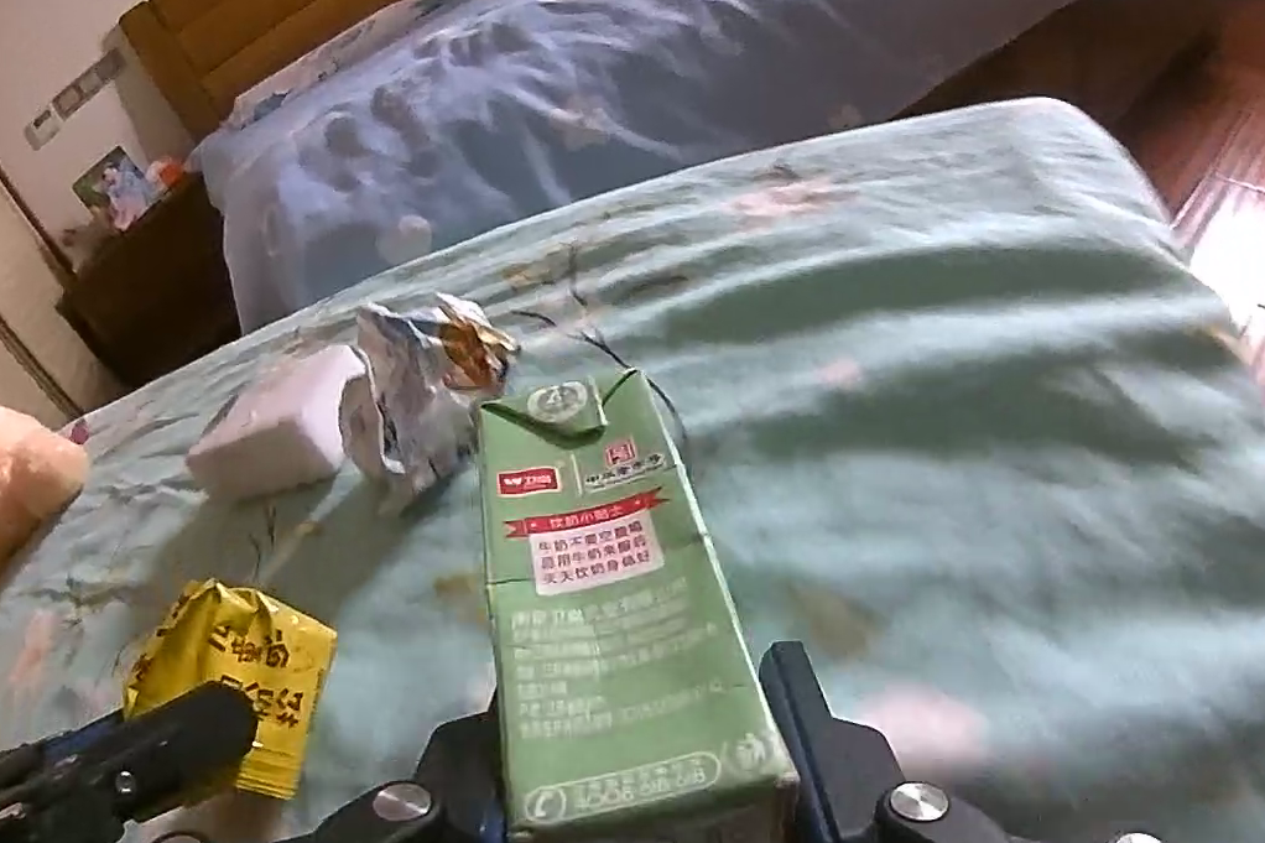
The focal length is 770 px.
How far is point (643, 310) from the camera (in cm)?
25.3
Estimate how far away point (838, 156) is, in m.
0.276
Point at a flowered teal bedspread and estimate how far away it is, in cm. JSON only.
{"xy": [989, 464], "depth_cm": 15.4}
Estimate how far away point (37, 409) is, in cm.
129.8
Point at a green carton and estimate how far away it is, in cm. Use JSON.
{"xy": [645, 755], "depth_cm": 8.0}
